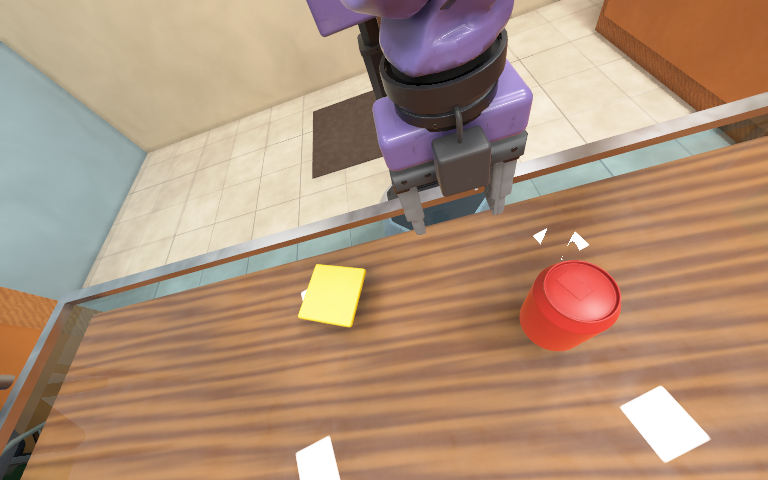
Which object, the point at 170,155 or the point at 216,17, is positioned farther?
the point at 170,155

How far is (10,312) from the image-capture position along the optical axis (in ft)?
3.539

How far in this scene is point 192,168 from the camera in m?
2.296

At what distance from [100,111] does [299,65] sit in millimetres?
1709

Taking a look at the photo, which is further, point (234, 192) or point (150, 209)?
point (150, 209)

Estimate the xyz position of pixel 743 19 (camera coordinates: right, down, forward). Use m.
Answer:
(1.351, -0.829, 1.036)

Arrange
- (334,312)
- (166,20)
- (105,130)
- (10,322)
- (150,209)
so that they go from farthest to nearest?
(105,130) > (150,209) > (166,20) > (10,322) > (334,312)

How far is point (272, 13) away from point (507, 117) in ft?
7.976

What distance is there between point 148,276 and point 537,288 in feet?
2.193

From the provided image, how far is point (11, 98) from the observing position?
5.937ft

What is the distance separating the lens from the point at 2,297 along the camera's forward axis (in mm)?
1069

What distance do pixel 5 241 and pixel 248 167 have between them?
1404 mm

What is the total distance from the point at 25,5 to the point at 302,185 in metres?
2.011

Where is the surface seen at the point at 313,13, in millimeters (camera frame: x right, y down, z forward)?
(-130, -418, 510)

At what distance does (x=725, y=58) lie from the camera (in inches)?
44.17

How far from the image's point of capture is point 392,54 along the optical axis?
14.7 cm

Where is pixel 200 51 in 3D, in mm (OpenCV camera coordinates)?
(-1348, -1385, 2027)

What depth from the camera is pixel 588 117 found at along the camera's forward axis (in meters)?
1.461

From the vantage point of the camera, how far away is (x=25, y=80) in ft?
6.244

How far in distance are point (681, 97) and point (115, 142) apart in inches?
154.84

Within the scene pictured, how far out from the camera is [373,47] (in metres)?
0.735

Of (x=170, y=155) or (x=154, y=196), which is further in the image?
(x=170, y=155)

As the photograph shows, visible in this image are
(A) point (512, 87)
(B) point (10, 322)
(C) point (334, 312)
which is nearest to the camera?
(A) point (512, 87)
